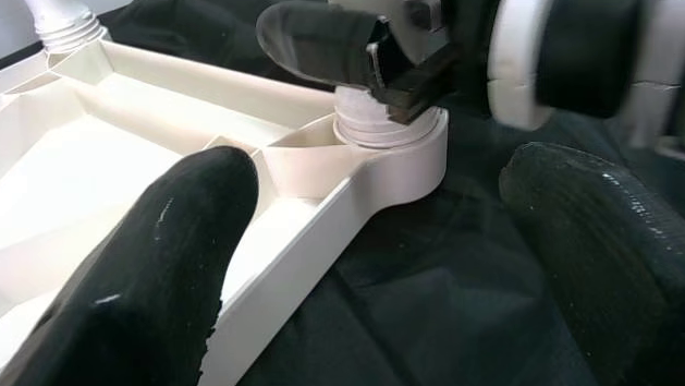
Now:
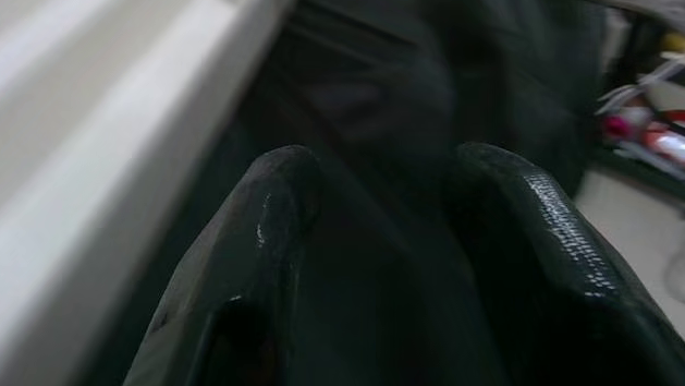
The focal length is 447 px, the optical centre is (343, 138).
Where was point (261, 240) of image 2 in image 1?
on the gripper
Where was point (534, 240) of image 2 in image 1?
on the gripper
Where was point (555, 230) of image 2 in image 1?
on the gripper
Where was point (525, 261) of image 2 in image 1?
on the gripper
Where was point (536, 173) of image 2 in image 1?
on the gripper
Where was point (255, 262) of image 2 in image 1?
on the gripper
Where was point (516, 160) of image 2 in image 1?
on the gripper
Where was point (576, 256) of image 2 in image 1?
on the gripper
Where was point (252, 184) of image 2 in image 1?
on the gripper
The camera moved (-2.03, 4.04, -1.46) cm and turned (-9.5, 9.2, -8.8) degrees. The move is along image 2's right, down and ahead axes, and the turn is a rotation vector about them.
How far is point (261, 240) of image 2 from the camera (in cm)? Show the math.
Same point in image 1: it moves with the camera, so can't triangulate
Depth: about 6.3 cm
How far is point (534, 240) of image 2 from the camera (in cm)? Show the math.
Same point in image 1: it moves with the camera, so can't triangulate
Depth: about 6.4 cm
